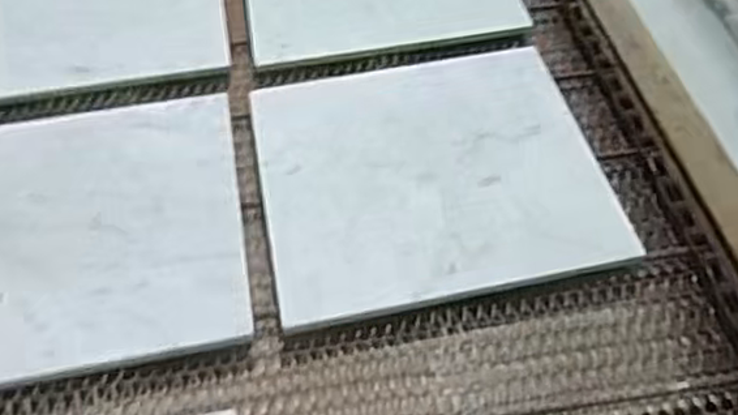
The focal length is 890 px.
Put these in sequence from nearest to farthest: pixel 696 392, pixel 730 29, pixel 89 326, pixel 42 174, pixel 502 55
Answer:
pixel 696 392 < pixel 89 326 < pixel 42 174 < pixel 502 55 < pixel 730 29

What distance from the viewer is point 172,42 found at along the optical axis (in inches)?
37.78

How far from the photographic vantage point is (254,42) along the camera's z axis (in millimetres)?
964

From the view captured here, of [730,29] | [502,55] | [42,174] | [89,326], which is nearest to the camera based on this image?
[89,326]

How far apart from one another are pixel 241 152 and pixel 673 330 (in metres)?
0.427

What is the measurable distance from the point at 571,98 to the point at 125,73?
453mm

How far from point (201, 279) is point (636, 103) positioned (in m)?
0.449

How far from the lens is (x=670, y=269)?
728mm

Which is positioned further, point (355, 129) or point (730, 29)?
point (730, 29)

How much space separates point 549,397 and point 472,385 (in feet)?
0.191

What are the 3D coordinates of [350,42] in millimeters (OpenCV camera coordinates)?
(-20, -178, 963)

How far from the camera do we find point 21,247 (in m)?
0.769

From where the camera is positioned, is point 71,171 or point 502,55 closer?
point 71,171

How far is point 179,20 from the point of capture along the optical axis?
987 mm

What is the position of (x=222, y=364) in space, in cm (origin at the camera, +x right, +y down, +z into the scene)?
(-11.2, 12.0, 70.3)

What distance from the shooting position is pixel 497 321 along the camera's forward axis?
0.708 metres

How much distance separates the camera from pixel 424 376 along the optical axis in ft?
2.251

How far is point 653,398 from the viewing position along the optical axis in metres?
0.651

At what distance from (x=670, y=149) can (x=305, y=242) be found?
0.354 metres

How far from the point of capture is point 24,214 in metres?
0.794

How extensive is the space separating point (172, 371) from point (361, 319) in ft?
0.487

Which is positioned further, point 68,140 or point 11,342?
point 68,140

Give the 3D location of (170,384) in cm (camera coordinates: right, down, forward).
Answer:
(-14.9, 13.3, 69.4)
